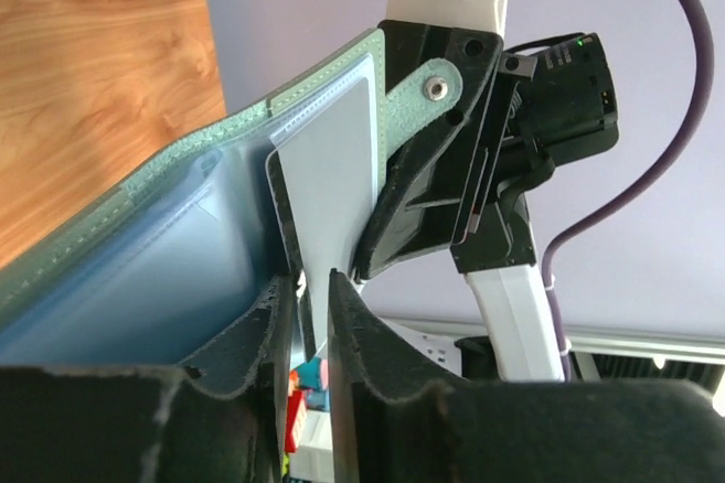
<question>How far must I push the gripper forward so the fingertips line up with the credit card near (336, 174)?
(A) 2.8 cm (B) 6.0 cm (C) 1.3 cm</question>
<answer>(A) 2.8 cm</answer>
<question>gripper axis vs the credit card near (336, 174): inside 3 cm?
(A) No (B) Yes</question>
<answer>(B) Yes</answer>
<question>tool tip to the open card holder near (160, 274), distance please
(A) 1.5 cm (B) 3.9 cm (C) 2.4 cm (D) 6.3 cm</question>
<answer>(D) 6.3 cm</answer>
